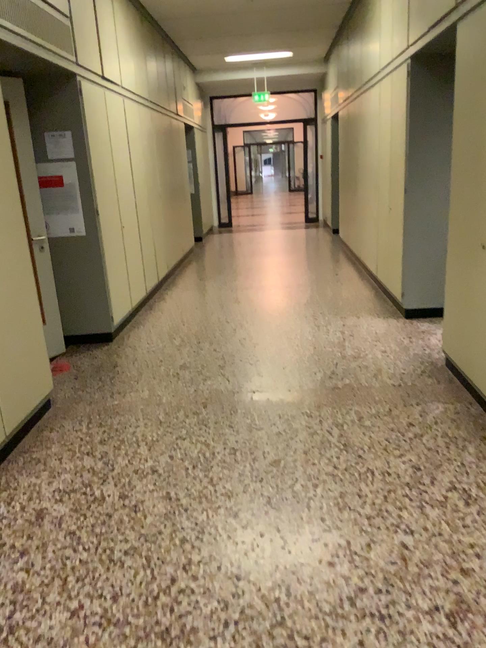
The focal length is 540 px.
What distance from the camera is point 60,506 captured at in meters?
2.48

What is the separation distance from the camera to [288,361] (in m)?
4.12

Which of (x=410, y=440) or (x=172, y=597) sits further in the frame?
(x=410, y=440)

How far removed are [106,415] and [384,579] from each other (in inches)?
79.9

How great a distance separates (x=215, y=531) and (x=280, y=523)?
28 centimetres

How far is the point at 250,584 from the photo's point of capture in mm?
1961

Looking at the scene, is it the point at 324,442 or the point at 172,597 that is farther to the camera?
the point at 324,442

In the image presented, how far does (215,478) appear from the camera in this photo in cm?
264

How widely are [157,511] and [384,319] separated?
320cm

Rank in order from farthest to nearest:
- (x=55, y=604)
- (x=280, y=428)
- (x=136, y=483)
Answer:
(x=280, y=428) > (x=136, y=483) > (x=55, y=604)

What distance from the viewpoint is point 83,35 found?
167 inches

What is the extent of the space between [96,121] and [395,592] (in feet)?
13.2

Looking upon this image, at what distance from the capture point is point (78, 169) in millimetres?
4363

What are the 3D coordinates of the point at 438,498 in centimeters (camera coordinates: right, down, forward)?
(86, 80, 236)

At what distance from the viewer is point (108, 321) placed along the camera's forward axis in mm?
4750

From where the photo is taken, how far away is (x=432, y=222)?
4.64 m

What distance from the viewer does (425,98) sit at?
4324 mm

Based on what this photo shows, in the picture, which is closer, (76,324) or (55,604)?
(55,604)

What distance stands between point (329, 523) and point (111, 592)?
2.98ft

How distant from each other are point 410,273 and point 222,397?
215cm

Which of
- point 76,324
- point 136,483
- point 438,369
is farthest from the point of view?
point 76,324

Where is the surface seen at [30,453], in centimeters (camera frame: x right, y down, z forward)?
(-117, 75, 296)

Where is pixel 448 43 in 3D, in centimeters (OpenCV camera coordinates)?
(144, -191, 375)
